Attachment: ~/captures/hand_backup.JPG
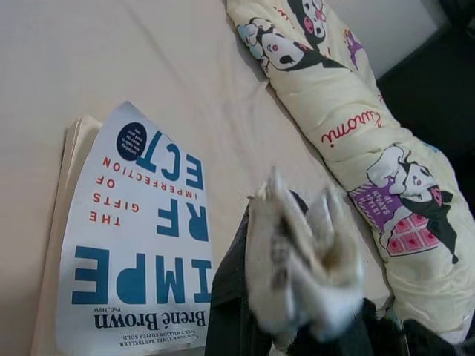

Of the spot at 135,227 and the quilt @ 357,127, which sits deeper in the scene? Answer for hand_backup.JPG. Measured from the camera, the farther of the spot at 135,227 and the quilt @ 357,127 is the quilt @ 357,127.
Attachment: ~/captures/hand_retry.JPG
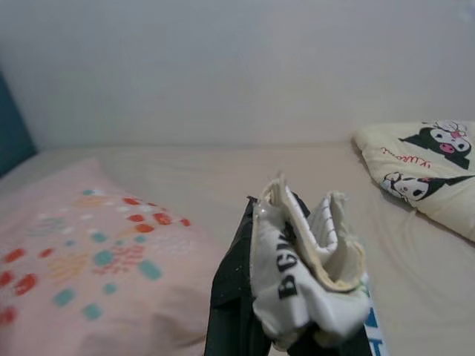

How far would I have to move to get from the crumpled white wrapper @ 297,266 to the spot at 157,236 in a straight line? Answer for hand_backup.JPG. The actual distance between the crumpled white wrapper @ 297,266 and the spot at 157,236 is close to 22.0 cm.
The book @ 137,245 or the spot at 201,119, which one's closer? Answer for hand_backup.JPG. Of the spot at 201,119 and the book @ 137,245, the lower depth value goes to the book @ 137,245.
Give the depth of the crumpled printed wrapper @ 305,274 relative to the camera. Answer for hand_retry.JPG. The distance from the camera to the crumpled printed wrapper @ 305,274 comes out to 6.6 cm.
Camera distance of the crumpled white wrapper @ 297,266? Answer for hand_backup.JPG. The z-distance from the camera to the crumpled white wrapper @ 297,266 is 6.5 cm.
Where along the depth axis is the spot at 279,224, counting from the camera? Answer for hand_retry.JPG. The depth at the spot at 279,224 is 7.2 cm.
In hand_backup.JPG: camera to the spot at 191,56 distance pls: The spot at 191,56 has a depth from the camera of 47.6 cm.
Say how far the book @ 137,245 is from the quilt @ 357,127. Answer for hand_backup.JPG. As the crow flies, the book @ 137,245 to the quilt @ 357,127 is 46.9 cm.
